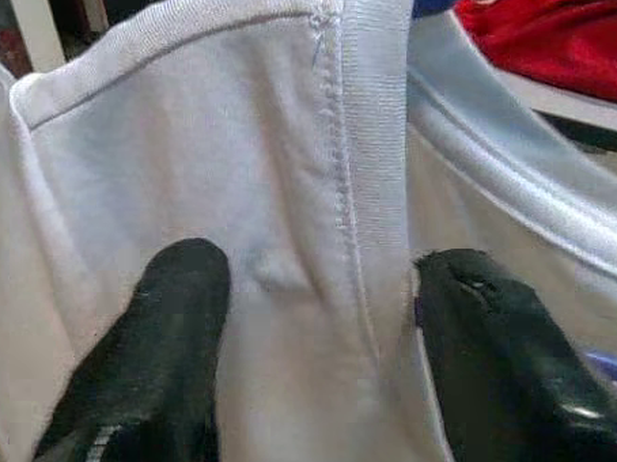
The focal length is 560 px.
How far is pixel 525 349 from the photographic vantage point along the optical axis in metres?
0.07

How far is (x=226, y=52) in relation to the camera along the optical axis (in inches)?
3.97

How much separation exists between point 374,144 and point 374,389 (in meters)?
0.05

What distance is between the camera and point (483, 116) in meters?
0.11

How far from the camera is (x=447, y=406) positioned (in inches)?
3.38

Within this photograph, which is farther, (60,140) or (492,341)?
(60,140)

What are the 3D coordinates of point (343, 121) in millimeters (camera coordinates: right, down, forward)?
(6, -18, 95)

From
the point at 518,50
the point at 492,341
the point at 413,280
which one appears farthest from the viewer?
the point at 518,50

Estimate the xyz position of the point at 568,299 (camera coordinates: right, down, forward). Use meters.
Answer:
(0.050, 0.013, 0.111)

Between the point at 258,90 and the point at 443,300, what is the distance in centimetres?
4.9

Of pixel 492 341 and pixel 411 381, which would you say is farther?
pixel 411 381

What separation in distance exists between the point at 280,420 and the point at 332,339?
0.03 m

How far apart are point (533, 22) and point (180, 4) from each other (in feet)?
1.62

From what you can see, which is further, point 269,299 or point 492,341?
point 269,299

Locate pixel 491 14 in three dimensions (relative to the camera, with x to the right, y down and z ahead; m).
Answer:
(0.192, -0.229, 0.595)

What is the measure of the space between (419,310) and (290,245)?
0.03 metres

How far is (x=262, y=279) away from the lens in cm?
11.3

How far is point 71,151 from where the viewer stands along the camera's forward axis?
0.13 metres

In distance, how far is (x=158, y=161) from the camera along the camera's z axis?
0.385 feet

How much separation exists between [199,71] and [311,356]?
62 millimetres

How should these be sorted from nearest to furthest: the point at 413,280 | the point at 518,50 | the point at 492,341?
1. the point at 492,341
2. the point at 413,280
3. the point at 518,50

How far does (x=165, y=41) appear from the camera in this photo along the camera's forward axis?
10.9 cm

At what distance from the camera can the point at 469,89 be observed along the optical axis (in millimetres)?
108
